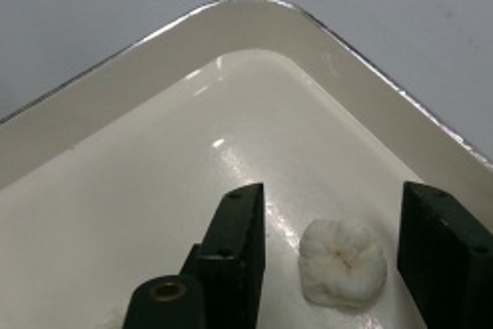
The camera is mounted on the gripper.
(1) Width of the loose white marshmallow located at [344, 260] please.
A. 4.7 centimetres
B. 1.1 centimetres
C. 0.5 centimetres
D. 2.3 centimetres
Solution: D.
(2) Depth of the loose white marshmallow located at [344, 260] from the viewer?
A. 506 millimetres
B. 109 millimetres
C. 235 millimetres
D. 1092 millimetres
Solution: B.
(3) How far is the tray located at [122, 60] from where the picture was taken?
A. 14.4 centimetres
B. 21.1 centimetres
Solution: A.
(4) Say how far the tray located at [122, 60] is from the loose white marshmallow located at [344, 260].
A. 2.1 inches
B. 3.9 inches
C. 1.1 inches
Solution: B.
